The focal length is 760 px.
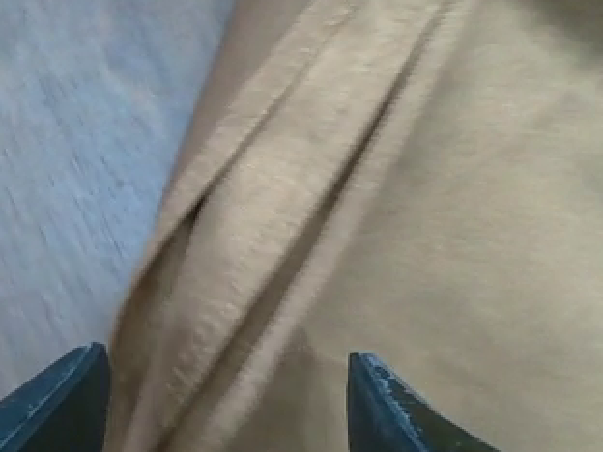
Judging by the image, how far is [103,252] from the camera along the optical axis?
17.7cm

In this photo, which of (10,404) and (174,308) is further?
(174,308)

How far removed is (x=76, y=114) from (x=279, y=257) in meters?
0.064

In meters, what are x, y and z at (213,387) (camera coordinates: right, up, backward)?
(-0.019, -0.034, -0.158)

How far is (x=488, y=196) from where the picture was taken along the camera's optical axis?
18.3 centimetres

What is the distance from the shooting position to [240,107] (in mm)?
165

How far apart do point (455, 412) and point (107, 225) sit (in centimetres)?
9.4

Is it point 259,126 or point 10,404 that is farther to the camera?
point 259,126

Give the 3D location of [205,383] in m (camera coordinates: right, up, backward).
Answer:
(-0.020, -0.033, -0.157)

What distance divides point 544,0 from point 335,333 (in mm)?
96

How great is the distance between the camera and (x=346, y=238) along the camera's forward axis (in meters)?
0.161

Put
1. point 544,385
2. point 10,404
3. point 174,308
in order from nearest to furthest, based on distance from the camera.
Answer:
point 10,404, point 174,308, point 544,385

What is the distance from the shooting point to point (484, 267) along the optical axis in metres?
0.181

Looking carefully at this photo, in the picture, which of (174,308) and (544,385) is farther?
(544,385)

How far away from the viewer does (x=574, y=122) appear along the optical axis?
0.186 meters

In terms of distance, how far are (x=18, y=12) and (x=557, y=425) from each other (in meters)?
0.163

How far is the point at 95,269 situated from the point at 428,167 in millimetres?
83

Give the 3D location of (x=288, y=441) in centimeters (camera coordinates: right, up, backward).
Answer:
(-0.3, -5.0, -17.5)

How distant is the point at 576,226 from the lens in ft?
0.602

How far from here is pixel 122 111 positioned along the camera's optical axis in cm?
18.0

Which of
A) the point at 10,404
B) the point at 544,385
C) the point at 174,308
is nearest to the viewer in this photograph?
the point at 10,404

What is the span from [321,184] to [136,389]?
0.061m

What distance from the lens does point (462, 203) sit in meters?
0.182
